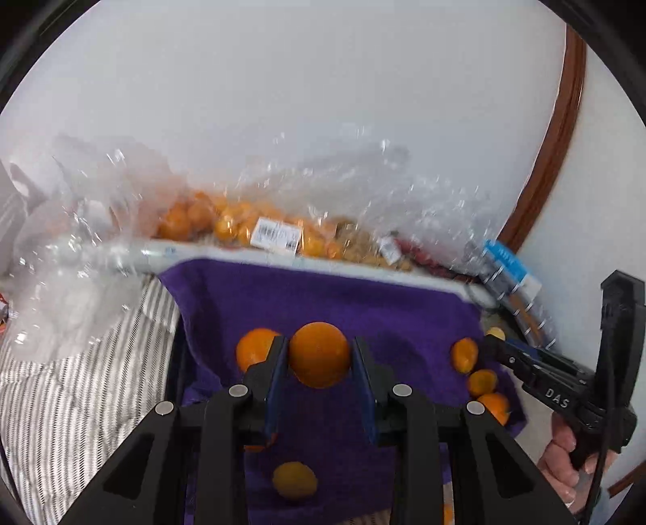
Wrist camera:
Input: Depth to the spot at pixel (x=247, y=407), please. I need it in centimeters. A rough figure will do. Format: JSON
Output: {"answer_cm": 7}
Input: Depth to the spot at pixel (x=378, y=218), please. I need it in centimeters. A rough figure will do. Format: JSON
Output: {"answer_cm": 36}
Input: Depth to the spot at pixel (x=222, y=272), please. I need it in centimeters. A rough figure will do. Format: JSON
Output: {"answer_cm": 21}
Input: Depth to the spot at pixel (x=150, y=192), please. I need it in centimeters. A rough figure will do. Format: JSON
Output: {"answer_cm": 20}
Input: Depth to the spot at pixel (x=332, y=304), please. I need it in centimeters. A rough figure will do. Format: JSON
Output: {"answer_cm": 26}
